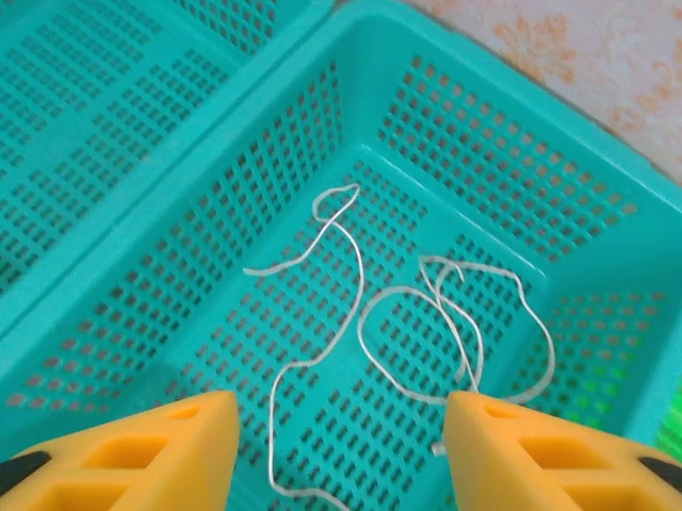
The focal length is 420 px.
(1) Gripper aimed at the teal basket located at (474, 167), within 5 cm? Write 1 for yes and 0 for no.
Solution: 0
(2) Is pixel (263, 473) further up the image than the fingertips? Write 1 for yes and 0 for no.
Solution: 0.
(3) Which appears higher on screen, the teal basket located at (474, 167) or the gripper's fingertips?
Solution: In the camera image, the teal basket located at (474, 167) appears higher than the gripper's fingertips.
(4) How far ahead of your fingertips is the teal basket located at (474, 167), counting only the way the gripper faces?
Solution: About 22.5 cm along the axis.
